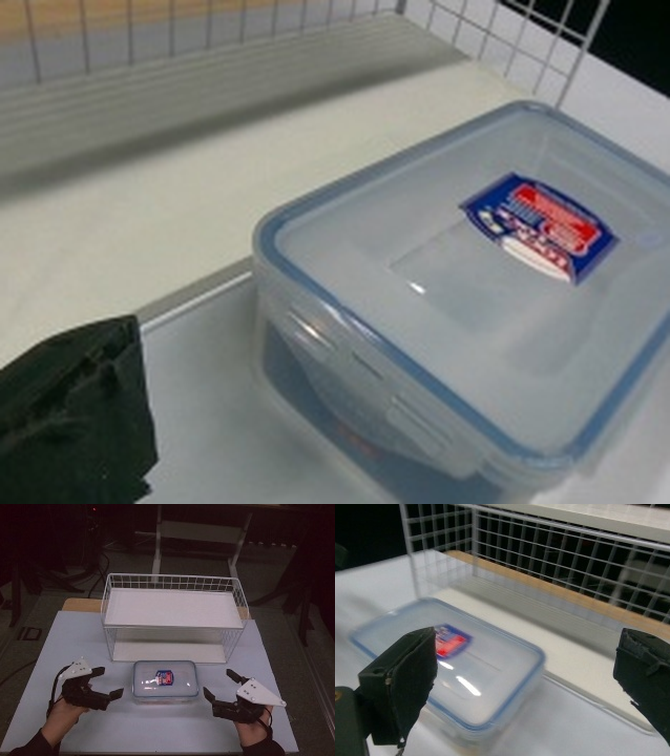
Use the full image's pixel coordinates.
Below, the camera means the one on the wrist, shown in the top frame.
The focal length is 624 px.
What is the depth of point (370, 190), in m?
0.225
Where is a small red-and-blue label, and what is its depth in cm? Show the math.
Pixel: (539, 227)
Opposite edges: (484, 189), (596, 263)
Apparent size = √((596 - 484)² + (263 - 189)²) = 134 px
Physical size ≈ 5.1 cm
Distance = focal length × physical size / apparent size = 624 × 5.1 / 134 = 23.7 cm
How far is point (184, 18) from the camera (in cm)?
40.3
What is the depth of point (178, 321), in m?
0.248
